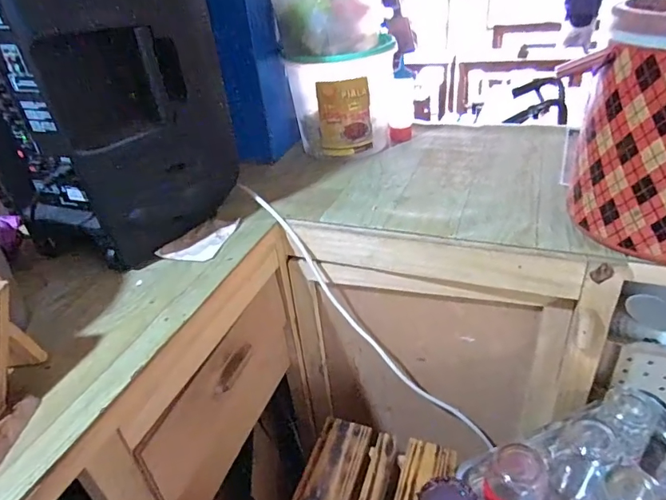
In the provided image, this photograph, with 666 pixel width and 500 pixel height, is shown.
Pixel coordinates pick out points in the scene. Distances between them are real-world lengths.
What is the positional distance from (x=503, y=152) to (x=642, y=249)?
1.405ft

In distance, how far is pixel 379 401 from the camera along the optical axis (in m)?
1.084

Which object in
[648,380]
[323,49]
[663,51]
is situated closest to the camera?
[663,51]

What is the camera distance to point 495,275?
0.763 metres

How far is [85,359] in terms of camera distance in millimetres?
607

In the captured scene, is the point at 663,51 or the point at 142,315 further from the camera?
the point at 142,315

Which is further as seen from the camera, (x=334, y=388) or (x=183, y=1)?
(x=334, y=388)

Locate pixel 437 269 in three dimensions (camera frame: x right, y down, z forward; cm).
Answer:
(18.3, 3.4, 80.7)

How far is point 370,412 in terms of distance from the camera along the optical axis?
109.6cm

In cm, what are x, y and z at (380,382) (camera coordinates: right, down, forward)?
(10.9, 30.6, 105.7)

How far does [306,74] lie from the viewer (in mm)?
1059

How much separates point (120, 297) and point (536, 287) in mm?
661

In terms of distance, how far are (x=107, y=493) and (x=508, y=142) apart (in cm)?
101.6

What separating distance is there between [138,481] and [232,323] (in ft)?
0.837

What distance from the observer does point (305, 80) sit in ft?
3.495

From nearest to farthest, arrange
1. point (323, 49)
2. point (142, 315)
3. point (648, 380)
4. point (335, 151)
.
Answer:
point (142, 315) < point (648, 380) < point (323, 49) < point (335, 151)

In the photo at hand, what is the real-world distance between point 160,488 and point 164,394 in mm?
140

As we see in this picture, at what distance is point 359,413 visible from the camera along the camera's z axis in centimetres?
110.7

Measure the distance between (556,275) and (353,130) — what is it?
21.01 inches

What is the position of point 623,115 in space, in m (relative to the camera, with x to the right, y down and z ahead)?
(0.384, -0.178, 0.609)

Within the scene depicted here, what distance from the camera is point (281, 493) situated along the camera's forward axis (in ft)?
3.419

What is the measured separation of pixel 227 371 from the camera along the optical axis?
0.754 meters

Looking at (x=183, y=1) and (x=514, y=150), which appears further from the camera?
(x=514, y=150)
